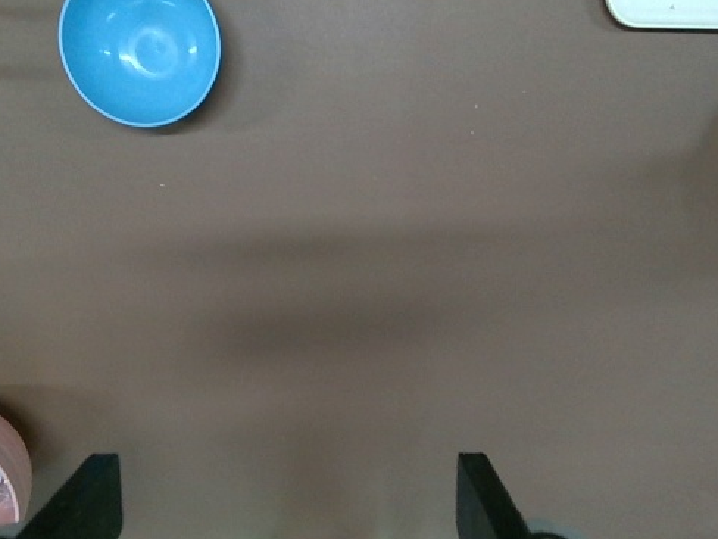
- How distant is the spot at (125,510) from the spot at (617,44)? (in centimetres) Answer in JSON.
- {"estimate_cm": 70.5}
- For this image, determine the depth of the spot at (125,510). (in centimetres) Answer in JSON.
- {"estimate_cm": 63.9}
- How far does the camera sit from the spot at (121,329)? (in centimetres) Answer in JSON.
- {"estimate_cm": 57.7}
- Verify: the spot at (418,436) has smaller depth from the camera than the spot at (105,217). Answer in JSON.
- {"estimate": false}
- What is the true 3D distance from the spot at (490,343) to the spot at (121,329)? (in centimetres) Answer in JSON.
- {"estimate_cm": 38.4}
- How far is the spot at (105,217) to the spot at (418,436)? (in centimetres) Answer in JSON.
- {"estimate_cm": 40.1}
